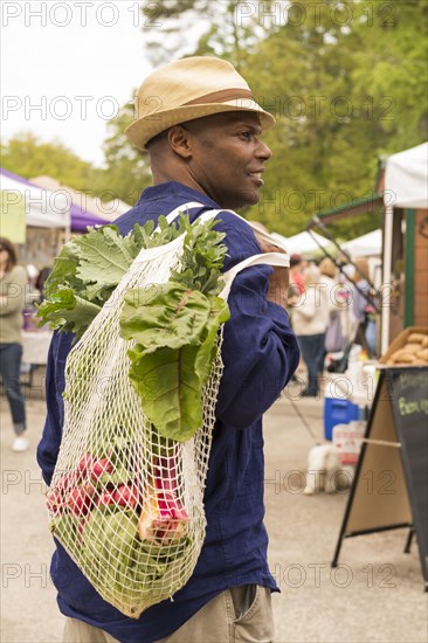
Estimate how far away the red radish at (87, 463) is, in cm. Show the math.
Edges: (90, 454), (82, 475)
True size: about 4.5 cm
Apparent size = sqrt((90 - 82)^2 + (475 - 454)^2) = 22 px
Focal length: about 1010 px
Distance = focal length * true size / apparent size = 1010 * 4.5 / 22 = 206.6 cm
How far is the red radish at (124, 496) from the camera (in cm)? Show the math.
Edges: (125, 483), (125, 507)
True size: about 4.5 cm
Apparent size = 507 - 483 = 24 px
Distance = focal length * true size / apparent size = 1010 * 4.5 / 24 = 189.4 cm
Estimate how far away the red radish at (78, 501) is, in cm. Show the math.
Edges: (81, 487), (81, 514)
True size: about 5.3 cm
Apparent size = 514 - 487 = 27 px
Distance = focal length * true size / apparent size = 1010 * 5.3 / 27 = 198.3 cm
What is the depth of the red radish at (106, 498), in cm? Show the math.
Edges: (107, 488), (107, 505)
True size: about 3.3 cm
Apparent size = 505 - 488 = 17 px
Distance = focal length * true size / apparent size = 1010 * 3.3 / 17 = 196.1 cm
